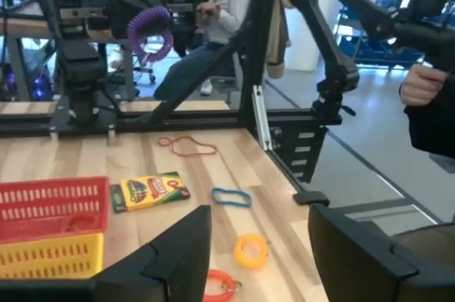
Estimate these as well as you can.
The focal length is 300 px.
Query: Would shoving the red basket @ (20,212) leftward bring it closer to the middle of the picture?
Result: no
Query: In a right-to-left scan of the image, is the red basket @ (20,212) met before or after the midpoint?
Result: after
